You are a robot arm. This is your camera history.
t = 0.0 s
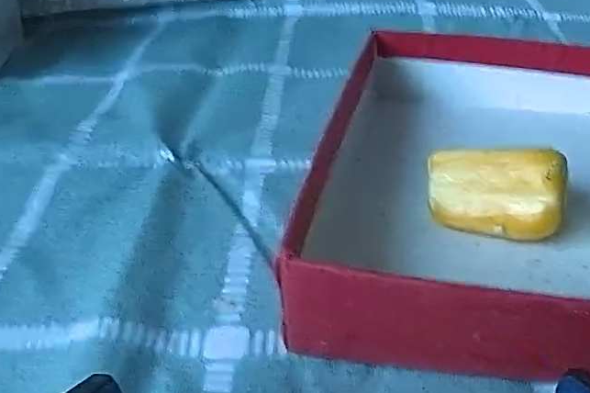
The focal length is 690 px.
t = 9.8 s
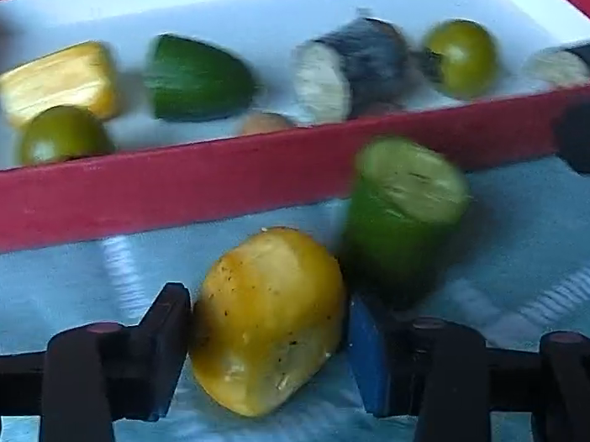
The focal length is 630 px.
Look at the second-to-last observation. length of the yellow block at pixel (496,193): 4.7 cm
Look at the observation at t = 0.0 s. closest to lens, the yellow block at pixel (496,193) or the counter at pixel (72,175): The yellow block
